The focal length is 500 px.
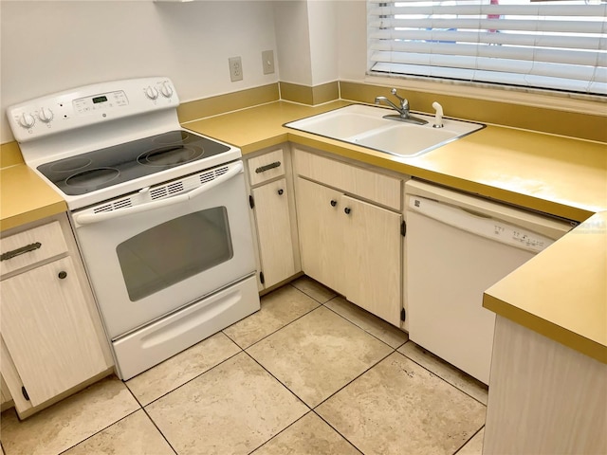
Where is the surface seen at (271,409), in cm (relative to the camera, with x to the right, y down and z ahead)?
(-12, 68, 189)

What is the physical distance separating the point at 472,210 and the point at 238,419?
112 cm

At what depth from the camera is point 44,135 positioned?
202 cm

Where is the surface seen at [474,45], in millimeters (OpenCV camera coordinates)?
(709, -752, 2090)

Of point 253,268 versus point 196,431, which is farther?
point 253,268

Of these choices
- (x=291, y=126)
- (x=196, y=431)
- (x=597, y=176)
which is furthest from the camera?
(x=291, y=126)

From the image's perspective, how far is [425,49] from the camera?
2273mm

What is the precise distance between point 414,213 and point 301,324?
2.76ft

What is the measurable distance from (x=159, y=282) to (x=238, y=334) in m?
0.46

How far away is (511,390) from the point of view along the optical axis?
1.05 m

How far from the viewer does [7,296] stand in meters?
1.68

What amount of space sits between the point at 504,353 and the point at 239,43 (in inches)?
82.5

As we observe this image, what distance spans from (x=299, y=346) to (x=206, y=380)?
0.42 m

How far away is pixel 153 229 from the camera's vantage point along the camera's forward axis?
1954mm

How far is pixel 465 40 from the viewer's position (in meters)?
2.10

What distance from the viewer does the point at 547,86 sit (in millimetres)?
1868

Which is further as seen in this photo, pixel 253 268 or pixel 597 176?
pixel 253 268

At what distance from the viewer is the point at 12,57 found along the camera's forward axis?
1975mm

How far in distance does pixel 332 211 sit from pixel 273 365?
0.70m

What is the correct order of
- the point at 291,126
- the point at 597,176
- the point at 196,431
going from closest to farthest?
the point at 597,176, the point at 196,431, the point at 291,126

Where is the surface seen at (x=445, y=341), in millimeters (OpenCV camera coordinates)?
(537, 433, 1912)

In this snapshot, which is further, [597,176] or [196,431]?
[196,431]

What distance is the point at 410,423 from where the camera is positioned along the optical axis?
1.79m
